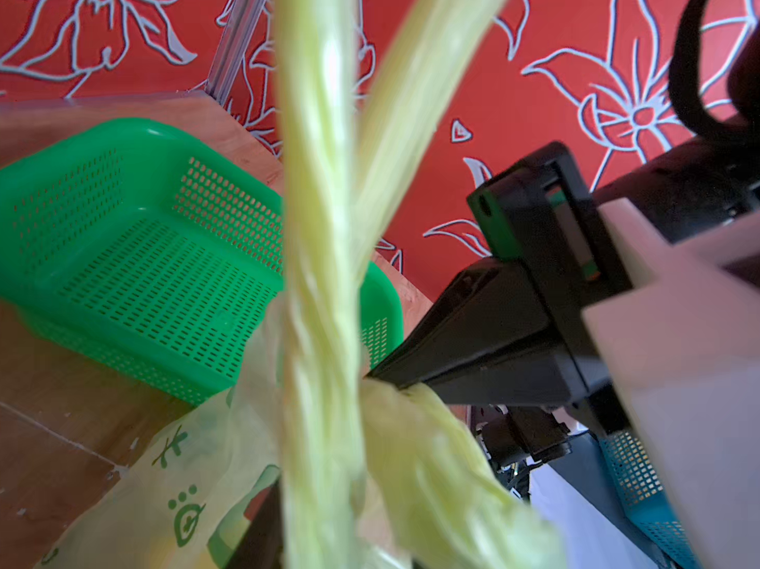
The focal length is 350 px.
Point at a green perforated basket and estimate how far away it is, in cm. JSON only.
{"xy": [123, 232], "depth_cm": 38.7}
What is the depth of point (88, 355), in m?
0.286
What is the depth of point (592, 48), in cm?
52.5
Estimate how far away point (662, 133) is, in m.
0.544
